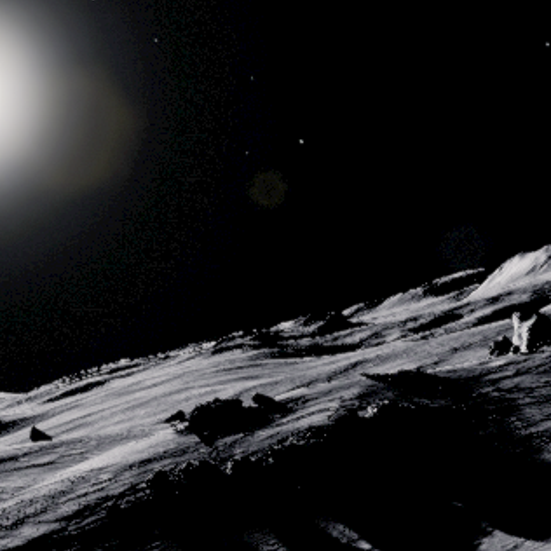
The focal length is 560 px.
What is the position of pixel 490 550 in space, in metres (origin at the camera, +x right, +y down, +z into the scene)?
(5.16, 6.37, 13.23)

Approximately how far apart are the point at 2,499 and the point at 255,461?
43.7ft

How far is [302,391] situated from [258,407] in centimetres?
382

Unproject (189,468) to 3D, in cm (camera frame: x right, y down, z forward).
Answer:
(-289, 693, 2210)

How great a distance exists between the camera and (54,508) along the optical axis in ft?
80.5

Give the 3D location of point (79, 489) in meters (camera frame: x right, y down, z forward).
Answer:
(-7.85, 8.75, 25.99)

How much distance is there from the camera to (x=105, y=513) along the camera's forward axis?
22280mm

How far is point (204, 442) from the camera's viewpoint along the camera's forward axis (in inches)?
1057

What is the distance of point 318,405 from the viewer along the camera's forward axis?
1126 inches

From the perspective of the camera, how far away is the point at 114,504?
22440 mm

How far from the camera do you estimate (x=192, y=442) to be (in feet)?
91.0

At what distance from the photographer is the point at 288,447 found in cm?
2132

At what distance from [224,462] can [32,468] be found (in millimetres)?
14489

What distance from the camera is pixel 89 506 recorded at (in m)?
23.4

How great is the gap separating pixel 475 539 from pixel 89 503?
1553 centimetres

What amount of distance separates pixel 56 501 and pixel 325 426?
37.0ft

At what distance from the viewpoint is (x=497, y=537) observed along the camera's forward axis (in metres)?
13.7
